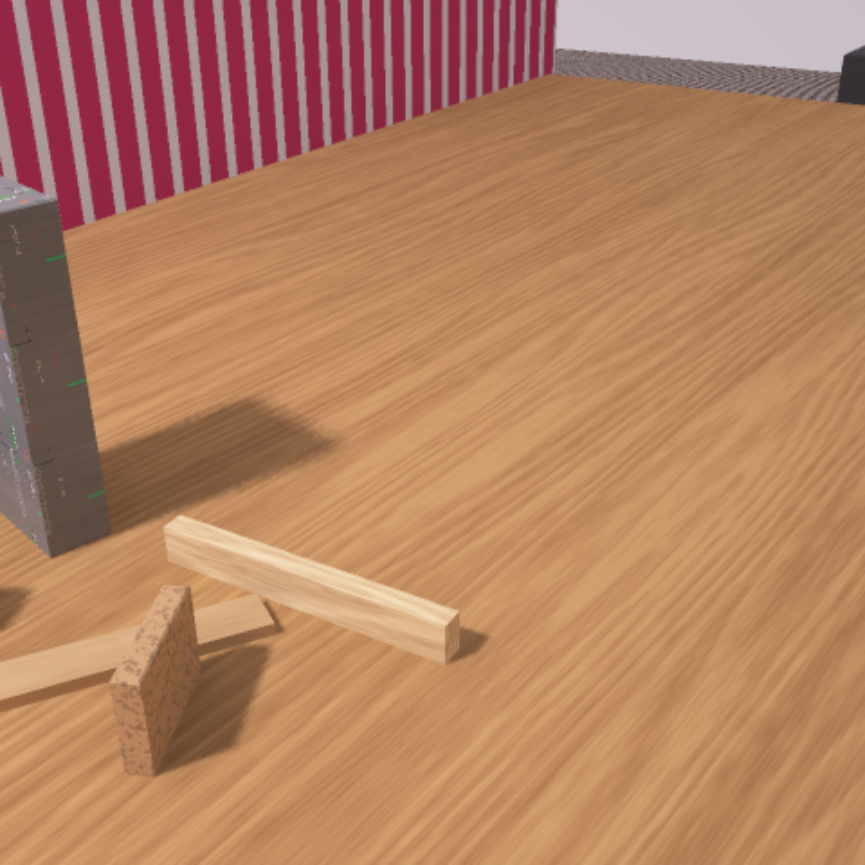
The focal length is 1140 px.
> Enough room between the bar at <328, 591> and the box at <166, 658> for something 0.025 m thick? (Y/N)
Y
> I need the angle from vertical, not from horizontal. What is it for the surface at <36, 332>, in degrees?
0°
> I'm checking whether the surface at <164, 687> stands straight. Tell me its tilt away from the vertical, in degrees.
0°
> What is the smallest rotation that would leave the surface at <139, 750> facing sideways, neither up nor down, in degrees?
0°
